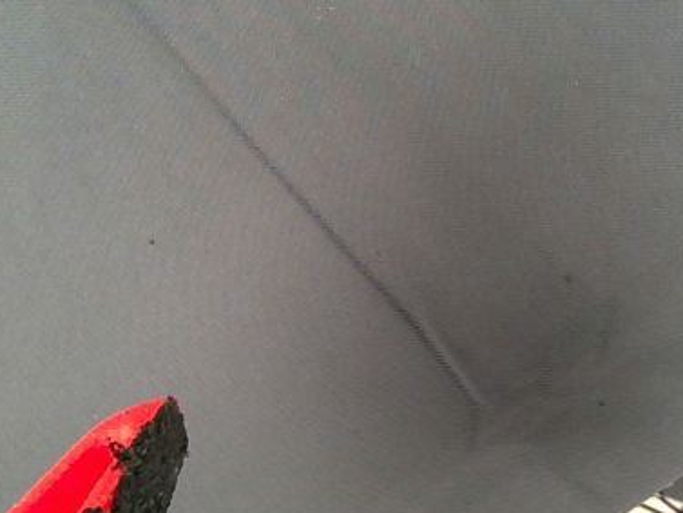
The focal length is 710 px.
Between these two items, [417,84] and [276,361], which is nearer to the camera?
[417,84]

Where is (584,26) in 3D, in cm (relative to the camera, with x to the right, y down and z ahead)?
(6.8, -6.5, 19.3)

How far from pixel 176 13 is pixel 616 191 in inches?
5.28

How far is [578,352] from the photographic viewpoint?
8.41 inches

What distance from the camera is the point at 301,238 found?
0.690 ft

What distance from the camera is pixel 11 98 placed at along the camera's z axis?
20.5 cm

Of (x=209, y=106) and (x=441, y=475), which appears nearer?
(x=209, y=106)

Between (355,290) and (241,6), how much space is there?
86 mm

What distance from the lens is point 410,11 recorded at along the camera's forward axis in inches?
7.64

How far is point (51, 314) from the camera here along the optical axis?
21.9 centimetres

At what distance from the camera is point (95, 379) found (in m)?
0.224

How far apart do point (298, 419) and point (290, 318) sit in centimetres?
3.3

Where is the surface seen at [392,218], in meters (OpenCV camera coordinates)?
(0.015, -0.011, 0.208)

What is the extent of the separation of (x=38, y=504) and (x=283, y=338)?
0.143 m

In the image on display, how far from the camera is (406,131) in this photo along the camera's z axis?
7.94 inches

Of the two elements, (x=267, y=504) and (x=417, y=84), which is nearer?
(x=417, y=84)

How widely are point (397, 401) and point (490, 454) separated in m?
0.035

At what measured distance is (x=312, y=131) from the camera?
20.3 cm

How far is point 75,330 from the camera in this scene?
22.0 centimetres

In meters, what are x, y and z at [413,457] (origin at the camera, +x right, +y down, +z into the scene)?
(0.024, 0.065, 0.225)

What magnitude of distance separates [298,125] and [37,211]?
79 mm
